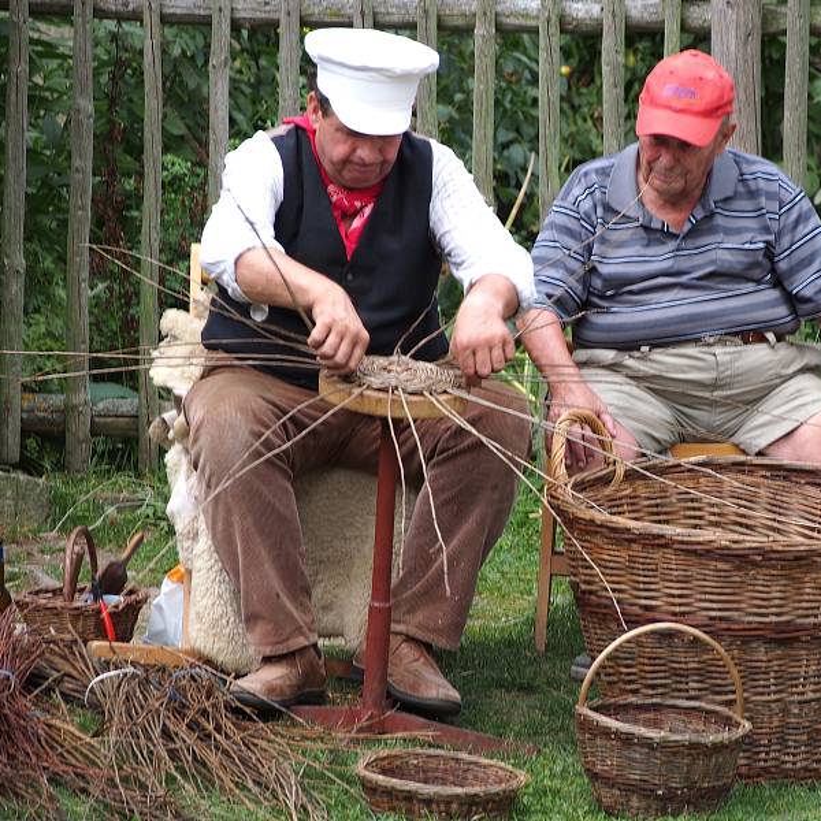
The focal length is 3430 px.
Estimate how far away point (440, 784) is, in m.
5.95
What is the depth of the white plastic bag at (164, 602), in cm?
762.1
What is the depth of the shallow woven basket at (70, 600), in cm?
741.4
